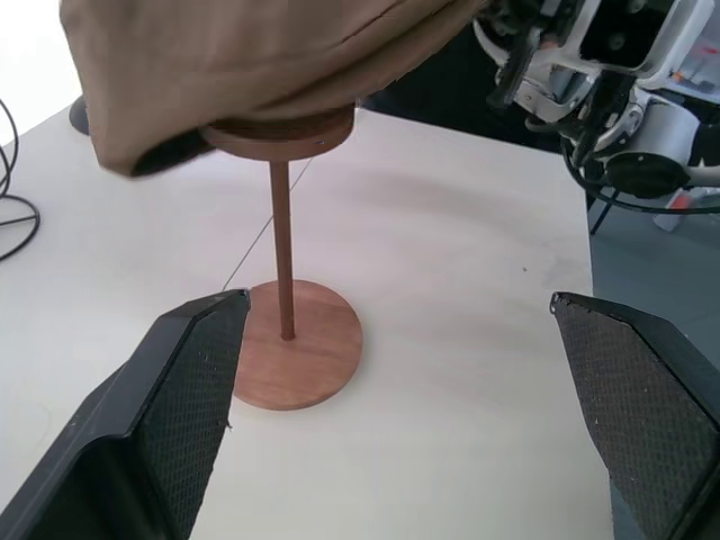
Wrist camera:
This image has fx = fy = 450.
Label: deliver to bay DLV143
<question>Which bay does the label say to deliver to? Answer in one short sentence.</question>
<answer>The label says to deliver to bay DLV143.</answer>
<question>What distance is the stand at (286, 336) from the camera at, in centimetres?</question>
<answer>38.8</answer>
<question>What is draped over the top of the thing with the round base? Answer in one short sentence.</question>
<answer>A piece of fabric is draped over the top of it.</answer>
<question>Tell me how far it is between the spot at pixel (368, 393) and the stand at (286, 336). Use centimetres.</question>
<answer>8.6</answer>
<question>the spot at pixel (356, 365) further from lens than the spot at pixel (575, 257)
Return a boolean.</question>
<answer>False</answer>
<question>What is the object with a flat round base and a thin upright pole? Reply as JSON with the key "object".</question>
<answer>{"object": "stand"}</answer>
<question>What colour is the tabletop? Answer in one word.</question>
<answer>White</answer>
